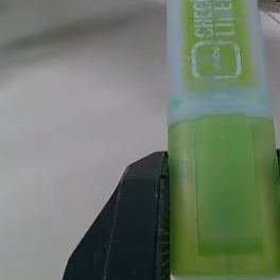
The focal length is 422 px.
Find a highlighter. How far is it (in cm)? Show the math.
Position in the image: (218, 81)
Edge pixels: (170, 92), (268, 90)
Apparent size = √((268 - 170)² + (92 - 90)²) = 98 px
True size ≈ 2.3 cm
Distance from the camera = focal length · true size / apparent size = 422 · 2.3 / 98 = 9.9 cm
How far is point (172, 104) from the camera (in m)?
0.10
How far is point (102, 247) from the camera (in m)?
0.07
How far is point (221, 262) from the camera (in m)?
0.08
